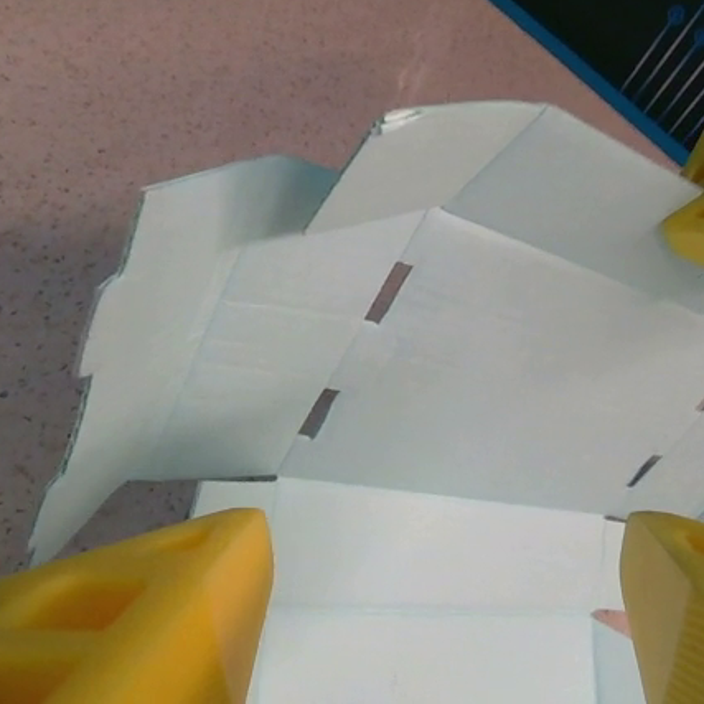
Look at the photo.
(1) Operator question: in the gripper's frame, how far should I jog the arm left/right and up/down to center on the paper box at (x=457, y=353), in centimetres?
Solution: 0.3 centimeters right, 2.5 centimeters down
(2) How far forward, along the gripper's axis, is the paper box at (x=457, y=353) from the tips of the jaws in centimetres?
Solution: 9.5 centimeters
